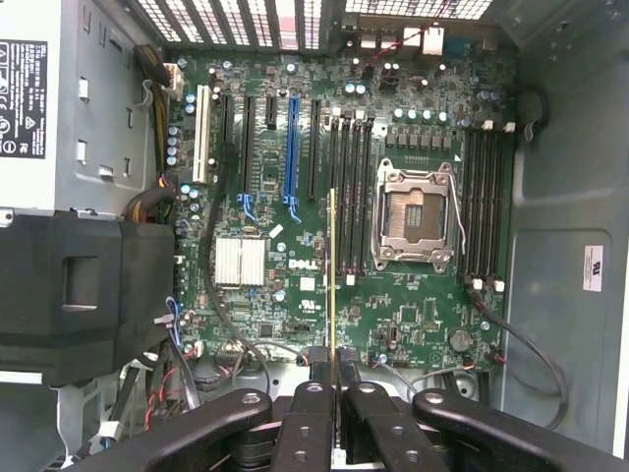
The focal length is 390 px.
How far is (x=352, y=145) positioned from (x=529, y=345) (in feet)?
0.726

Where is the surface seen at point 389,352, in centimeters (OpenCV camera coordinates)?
(7.2, 10.6, 36.6)

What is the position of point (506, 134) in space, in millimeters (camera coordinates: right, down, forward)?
(181, -100, 359)

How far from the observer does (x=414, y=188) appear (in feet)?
1.174

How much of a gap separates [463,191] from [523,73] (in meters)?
0.121

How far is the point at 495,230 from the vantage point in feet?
1.183

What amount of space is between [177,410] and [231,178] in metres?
0.204

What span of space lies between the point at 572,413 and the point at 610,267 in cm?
11.0

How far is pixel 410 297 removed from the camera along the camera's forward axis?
365mm

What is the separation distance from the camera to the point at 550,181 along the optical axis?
31.3 centimetres

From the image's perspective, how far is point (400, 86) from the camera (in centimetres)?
35.9

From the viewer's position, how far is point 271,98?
35.5 cm

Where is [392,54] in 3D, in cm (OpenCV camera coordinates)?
(7.2, -16.9, 35.0)

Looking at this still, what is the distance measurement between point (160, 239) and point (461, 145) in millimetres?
280

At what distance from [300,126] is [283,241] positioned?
10.8 centimetres

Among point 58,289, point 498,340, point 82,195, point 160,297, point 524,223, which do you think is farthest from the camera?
point 498,340

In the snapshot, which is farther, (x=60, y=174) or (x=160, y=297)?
(x=160, y=297)

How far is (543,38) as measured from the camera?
11.59 inches

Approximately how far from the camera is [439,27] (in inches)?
12.97

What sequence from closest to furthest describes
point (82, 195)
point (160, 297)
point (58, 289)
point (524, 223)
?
1. point (58, 289)
2. point (82, 195)
3. point (160, 297)
4. point (524, 223)

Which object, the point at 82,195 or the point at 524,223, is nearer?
the point at 82,195

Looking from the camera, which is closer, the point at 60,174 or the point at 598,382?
the point at 60,174

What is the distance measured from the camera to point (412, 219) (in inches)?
14.17
